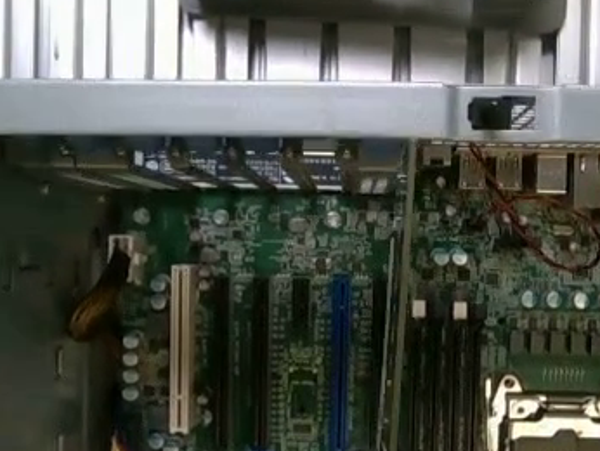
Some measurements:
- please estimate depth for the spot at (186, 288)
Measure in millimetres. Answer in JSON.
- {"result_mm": 343}
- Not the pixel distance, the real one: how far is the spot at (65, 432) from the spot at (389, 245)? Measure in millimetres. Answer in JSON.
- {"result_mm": 180}
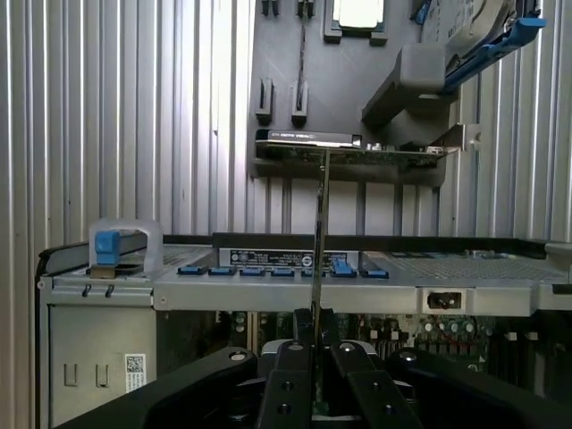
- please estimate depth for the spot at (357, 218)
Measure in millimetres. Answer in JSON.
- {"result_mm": 370}
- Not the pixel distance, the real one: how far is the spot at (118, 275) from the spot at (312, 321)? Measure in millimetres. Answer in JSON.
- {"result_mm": 140}
